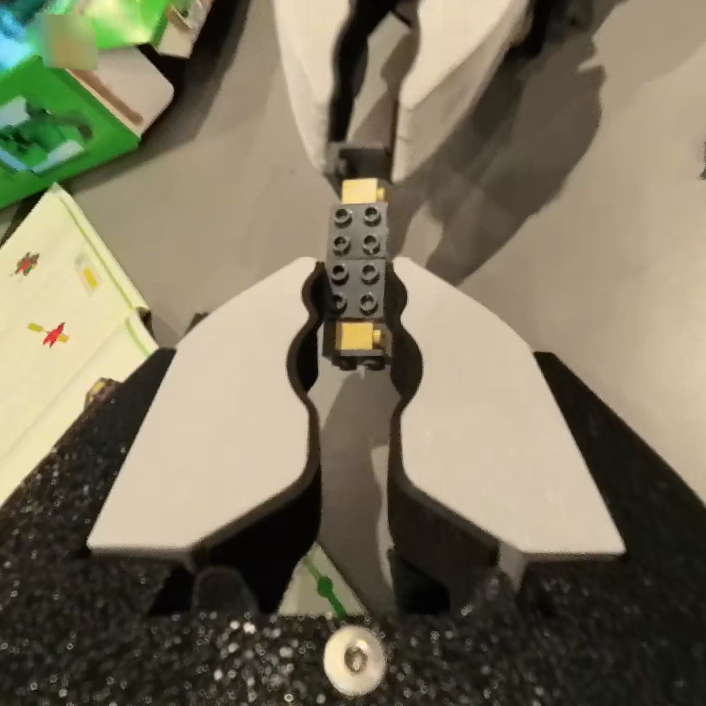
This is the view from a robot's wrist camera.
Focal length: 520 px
The z-distance from the camera to the point at (92, 133) is 0.33 m.
The real-world distance between the point at (194, 200) and the point at (316, 398) is approximately 0.16 m.
The camera is separated from the point at (363, 131) by 0.23 m.
The estimated depth of the point at (292, 429) from the camera is 0.08 m.
The scene depth at the point at (233, 160) is 0.27 m.
